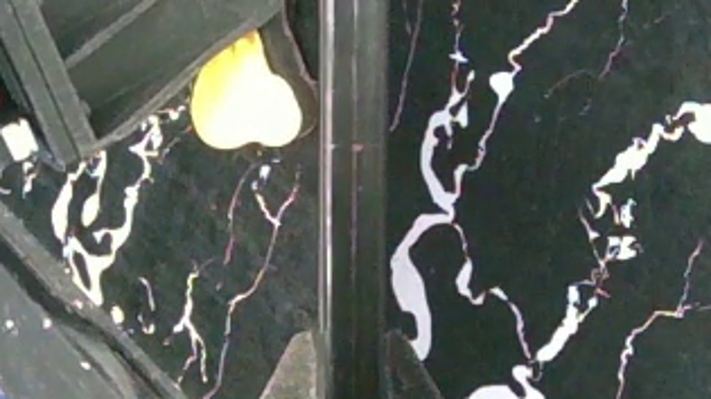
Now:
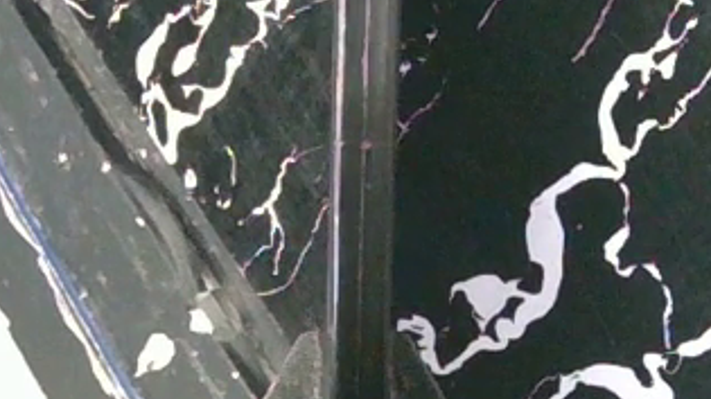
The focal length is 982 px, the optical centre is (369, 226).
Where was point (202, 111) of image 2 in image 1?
[114, 251]
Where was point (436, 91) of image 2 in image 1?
[293, 184]
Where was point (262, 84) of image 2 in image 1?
[157, 215]
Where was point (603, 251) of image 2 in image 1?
[456, 286]
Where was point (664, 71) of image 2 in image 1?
[461, 121]
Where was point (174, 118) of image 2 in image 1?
[93, 263]
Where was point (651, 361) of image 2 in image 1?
[519, 373]
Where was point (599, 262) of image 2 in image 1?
[456, 297]
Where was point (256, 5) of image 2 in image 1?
[137, 148]
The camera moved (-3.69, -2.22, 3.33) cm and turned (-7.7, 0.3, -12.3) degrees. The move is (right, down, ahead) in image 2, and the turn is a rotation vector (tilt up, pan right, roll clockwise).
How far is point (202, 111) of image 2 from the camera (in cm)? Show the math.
In image 1: (114, 251)
Lens distortion: small
With the camera's turn undone = (114, 251) rotated by (7.7, -0.3, 12.3) degrees = (121, 63)
Disparity in x = 121 - 202 = -81 px
Pixels from centre = 121 - 369 = -248 px
Depth = (focal length * move right - pixels from centre * move ahead) / disparity = (982 * (-3.69) - (-248) * 3.33) / (-81) = (-3623.58 - (-825.84)) / (-81) = -2797.74 / (-81) = 34.5 cm
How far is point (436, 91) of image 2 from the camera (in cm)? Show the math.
In image 1: (293, 184)
Lens distortion: small
With the camera's turn undone = (293, 184) rotated by (7.7, -0.3, 12.3) degrees = (312, 35)
Disparity in x = 312 - 436 = -124 px
Pixels from centre = 312 - 369 = -57 px
Depth = (focal length * move right - pixels from centre * move ahead) / disparity = (982 * (-3.69) - (-57) * 3.33) / (-124) = (-3623.58 - (-189.81)) / (-124) = -3433.77 / (-124) = 27.7 cm
